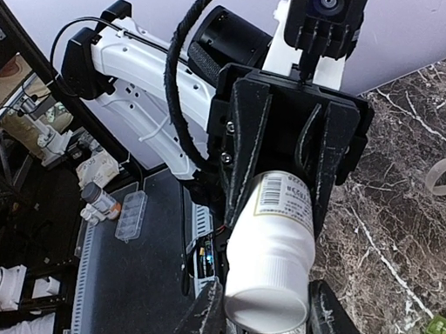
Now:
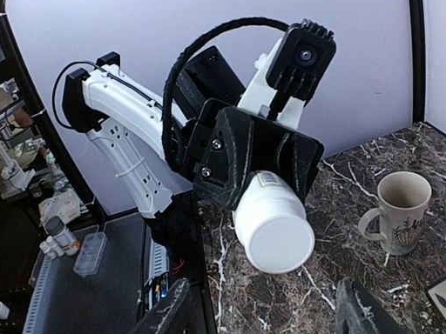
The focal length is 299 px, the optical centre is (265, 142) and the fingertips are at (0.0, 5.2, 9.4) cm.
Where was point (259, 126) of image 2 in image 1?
[280, 100]
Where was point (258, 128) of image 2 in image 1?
[278, 103]
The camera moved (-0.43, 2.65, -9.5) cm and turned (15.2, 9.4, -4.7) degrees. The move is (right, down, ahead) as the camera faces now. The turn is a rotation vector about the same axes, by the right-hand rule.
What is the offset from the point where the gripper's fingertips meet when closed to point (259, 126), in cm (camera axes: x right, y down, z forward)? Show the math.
Match in image 1: (280, 100)
Lens distortion: small
Corrected for the turn = (280, 100) rotated by (-15.2, -9.4, 4.7) degrees = (231, 179)
Shift in y = 179 − 126 = 53 px
Pixels from centre = 179 − 142 = 37 px
Depth = (focal length × move down − pixels from centre × move ahead) / shift = (299 × 2.65 − 37 × (-9.5)) / 53 = (792.35 − (-351.5)) / 53 = 1143.85 / 53 = 21.6 cm
Right of the camera = (x − centre x) × depth / focal length = (259 − 265) × 21.6 / 299 = -0.4 cm
Down from the camera = (y − centre y) × depth / focal length = (126 − 142) × 21.6 / 299 = -1.2 cm
Offset = (right, down, depth) − fingertips = (-0.4, -1.2, 21.6) − (0.0, 5.2, 9.4) = (-0.4, -6.4, 12.2) cm
Is that point where the fingertips would close? no
